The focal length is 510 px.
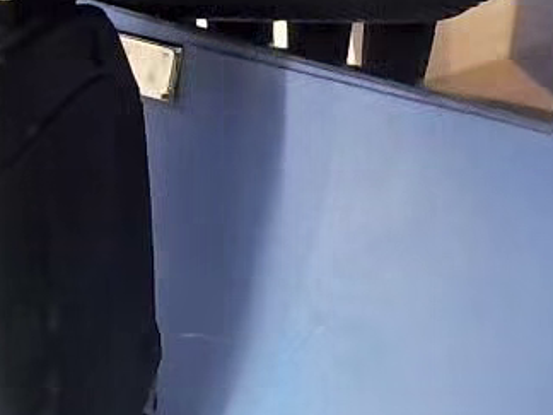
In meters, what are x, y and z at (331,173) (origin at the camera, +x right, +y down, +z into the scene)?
(0.015, -0.009, 0.144)

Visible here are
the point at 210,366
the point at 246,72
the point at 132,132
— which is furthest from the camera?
the point at 210,366

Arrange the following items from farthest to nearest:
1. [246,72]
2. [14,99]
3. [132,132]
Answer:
1. [246,72]
2. [132,132]
3. [14,99]

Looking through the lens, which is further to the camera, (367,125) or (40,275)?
(367,125)

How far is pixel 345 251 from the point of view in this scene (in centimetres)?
15.3

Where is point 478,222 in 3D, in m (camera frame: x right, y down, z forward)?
(0.058, 0.004, 0.155)

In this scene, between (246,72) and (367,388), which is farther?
(367,388)

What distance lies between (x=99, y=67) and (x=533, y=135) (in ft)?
0.415

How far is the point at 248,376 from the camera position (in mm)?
157

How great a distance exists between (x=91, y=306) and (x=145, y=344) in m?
0.028

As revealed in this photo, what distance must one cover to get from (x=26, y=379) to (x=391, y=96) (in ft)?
0.364

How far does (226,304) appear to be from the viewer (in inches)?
6.00

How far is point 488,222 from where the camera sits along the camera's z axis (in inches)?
6.11

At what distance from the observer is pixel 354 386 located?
0.529 feet

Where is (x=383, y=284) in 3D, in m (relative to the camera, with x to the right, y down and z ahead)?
(0.031, 0.022, 0.157)

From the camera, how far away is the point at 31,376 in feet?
0.213

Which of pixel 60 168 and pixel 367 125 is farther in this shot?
pixel 367 125

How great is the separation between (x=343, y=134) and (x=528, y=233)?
62 millimetres

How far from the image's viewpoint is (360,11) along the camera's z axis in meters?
0.096

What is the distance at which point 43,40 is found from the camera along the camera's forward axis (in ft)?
0.171

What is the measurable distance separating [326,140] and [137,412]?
3.18 inches

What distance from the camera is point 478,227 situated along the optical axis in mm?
155

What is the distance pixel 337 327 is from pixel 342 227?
0.099 feet
